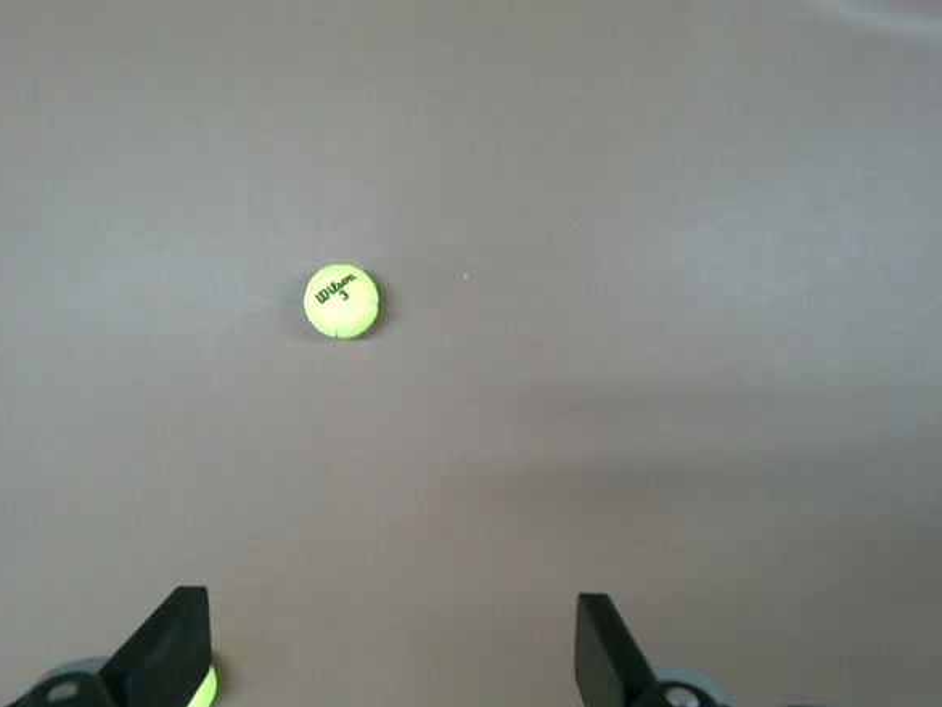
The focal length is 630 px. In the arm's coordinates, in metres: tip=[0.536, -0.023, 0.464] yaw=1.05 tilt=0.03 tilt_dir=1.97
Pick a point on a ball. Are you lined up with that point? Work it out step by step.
Ball: pixel (339, 301)
Going straight down, the gripper lands at: (415, 424)
Error right in the image ≈ -0.064 m
Error up in the image ≈ 0.120 m
Image right, in the arm's axes = (cos(yaw), sin(yaw)) = (cos(1.05), sin(1.05)) = (0.498, 0.867)
Image up, in the arm's axes = (-sin(yaw), cos(yaw)) = (-0.867, 0.498)
Move = error right × image right + error up × image up = -0.064 × (0.498, 0.867) + 0.120 × (-0.867, 0.498) = (-0.136, 0.004) m
Target = tip + move = (0.536, -0.023) + (-0.136, 0.004) = (0.400, -0.019) m
Distance to move = √((-0.136)² + 0.004²) = 0.136 m
Lined up (within 0.02 m)? 0.136 ≥ 0.02, so no
